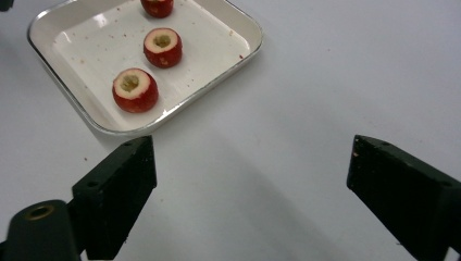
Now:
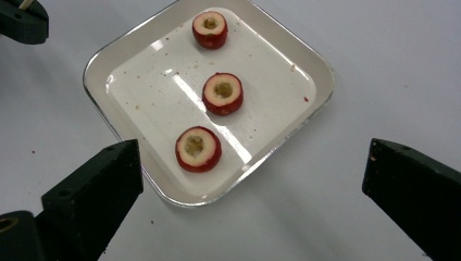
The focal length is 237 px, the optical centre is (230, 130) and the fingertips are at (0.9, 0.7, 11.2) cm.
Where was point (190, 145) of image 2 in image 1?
[127, 85]
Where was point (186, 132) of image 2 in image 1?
[123, 72]
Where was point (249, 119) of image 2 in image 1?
[188, 71]
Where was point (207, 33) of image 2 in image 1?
[152, 0]
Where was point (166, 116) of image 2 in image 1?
[110, 69]
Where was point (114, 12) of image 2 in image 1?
out of view
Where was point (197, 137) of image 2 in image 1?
[133, 76]
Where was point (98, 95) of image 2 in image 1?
[44, 50]
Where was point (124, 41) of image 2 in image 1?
[76, 5]
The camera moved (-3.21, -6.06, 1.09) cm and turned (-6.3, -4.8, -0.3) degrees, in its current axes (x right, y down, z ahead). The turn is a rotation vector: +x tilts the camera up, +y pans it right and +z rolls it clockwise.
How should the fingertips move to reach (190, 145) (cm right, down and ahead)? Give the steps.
Match in image 1: (127, 85)
Lens distortion: small
Corrected for the turn = (127, 85) rotated by (6.3, 4.8, 0.3) degrees = (148, 59)
Shift in y = 59 - 145 = -86 px
Pixels from centre = 59 - 130 = -71 px
Depth = (focal length * move down - pixels from centre * move ahead) / shift = (237 * (-6.06) - (-71) * 1.09) / (-86) = (-1436.22 - (-77.39)) / (-86) = -1358.83 / (-86) = 15.8 cm
Right of the camera = (x - centre x) * depth / focal length = (190 - 230) * 15.8 / 237 = -2.7 cm
Down from the camera = (y - centre y) * depth / focal length = (145 - 130) * 15.8 / 237 = 1.0 cm
Offset = (right, down, depth) - fingertips = (-2.7, 1.0, 15.8) - (0.9, 0.7, 11.2) = (-3.6, 0.3, 4.6) cm
Would the fingertips close on that exact spot? no
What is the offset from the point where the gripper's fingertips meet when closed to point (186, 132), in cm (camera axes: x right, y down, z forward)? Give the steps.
Match in image 1: (123, 72)
Lens distortion: small
Corrected for the turn = (123, 72) rotated by (6.3, 4.8, 0.3) degrees = (143, 45)
Shift in y = 45 - 132 = -87 px
Pixels from centre = 45 - 130 = -85 px
Depth = (focal length * move down - pixels from centre * move ahead) / shift = (237 * (-6.06) - (-85) * 1.09) / (-87) = (-1436.22 - (-92.65)) / (-87) = -1343.57 / (-87) = 15.4 cm
Right of the camera = (x - centre x) * depth / focal length = (186 - 230) * 15.4 / 237 = -2.9 cm
Down from the camera = (y - centre y) * depth / focal length = (132 - 130) * 15.4 / 237 = 0.1 cm
Offset = (right, down, depth) - fingertips = (-2.9, 0.1, 15.4) - (0.9, 0.7, 11.2) = (-3.8, -0.6, 4.2) cm
Would the fingertips close on that exact spot? no
